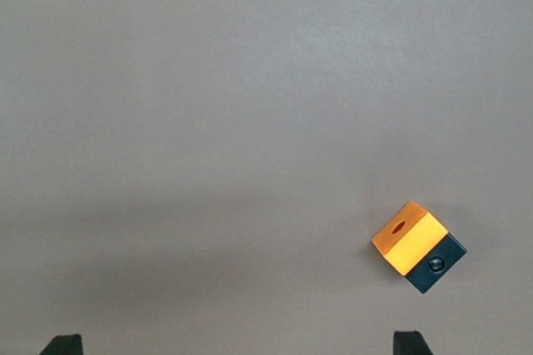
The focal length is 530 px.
Where along the depth axis is the block near (414, 242), counting from the camera? The camera is separated from the block near (414, 242) by 588 mm.
Can I get the width of the block near (414, 242)? The estimated width of the block near (414, 242) is 86 mm.
